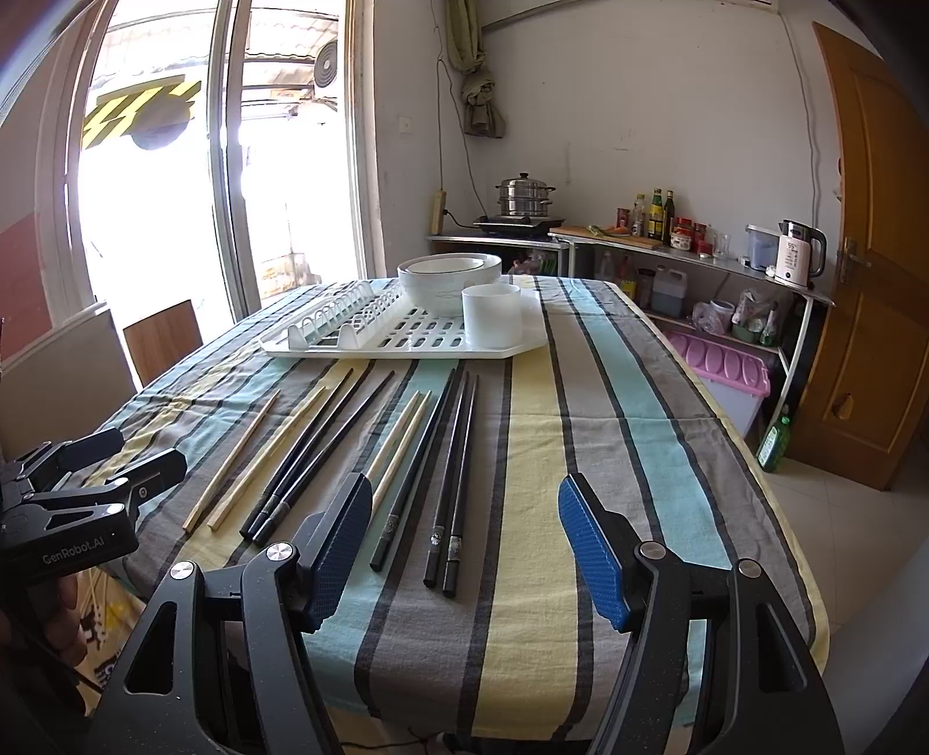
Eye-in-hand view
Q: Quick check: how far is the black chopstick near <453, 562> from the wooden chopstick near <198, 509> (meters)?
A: About 0.193 meters, straight-line.
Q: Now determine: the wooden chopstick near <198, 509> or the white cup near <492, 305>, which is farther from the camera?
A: The white cup is farther.
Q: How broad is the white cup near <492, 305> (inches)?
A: Somewhere near 2.6 inches.
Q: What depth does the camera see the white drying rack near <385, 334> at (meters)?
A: 0.471 meters.
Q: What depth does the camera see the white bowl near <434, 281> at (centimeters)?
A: Close to 46.0 centimeters.
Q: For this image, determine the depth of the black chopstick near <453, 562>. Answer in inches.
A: 7.1 inches, roughly.
